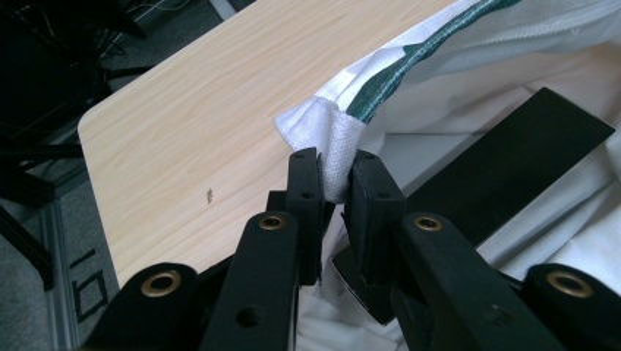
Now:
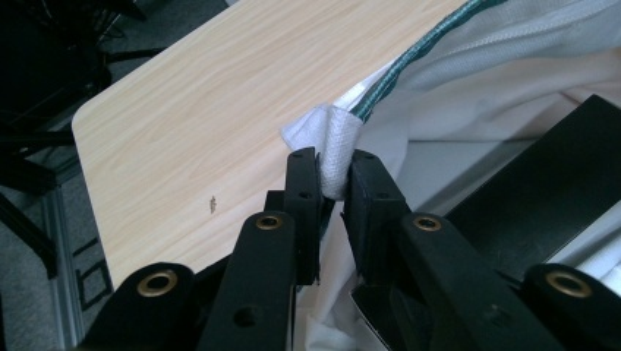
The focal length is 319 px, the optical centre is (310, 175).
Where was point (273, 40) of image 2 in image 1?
[265, 48]
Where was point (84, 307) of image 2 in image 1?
[80, 319]
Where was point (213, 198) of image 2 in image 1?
[210, 190]
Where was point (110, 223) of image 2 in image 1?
[113, 216]
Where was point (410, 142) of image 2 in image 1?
[387, 135]
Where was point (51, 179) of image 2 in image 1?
[50, 192]
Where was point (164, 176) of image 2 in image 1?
[165, 172]
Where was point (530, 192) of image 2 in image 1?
[488, 168]
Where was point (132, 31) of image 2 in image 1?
[132, 49]
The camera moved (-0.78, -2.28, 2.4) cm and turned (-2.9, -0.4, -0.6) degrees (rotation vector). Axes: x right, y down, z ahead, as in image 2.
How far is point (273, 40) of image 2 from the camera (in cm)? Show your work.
In image 1: (265, 48)
Lens distortion: small
With the camera's turn undone = (265, 48) rotated by (2.9, 0.4, 0.6) degrees = (268, 29)
Parallax in y = 29 - 40 = -11 px
Pixels from centre = 29 - 175 = -146 px
Depth = (focal length · move down - pixels from centre · move ahead) / parallax = (319 · (-2.28) - (-146) · 2.4) / (-11) = (-727.32 - (-350.4)) / (-11) = -376.92 / (-11) = 34.3 cm
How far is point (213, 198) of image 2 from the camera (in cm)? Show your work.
In image 1: (210, 190)
Lens distortion: small
With the camera's turn undone = (210, 190) rotated by (2.9, 0.4, 0.6) degrees = (212, 173)
Parallax in y = 173 - 198 = -25 px
Pixels from centre = 173 - 175 = -2 px
Depth = (focal length · move down - pixels from centre · move ahead) / parallax = (319 · (-2.28) - (-2) · 2.4) / (-25) = (-727.32 - (-4.8)) / (-25) = -722.52 / (-25) = 28.9 cm
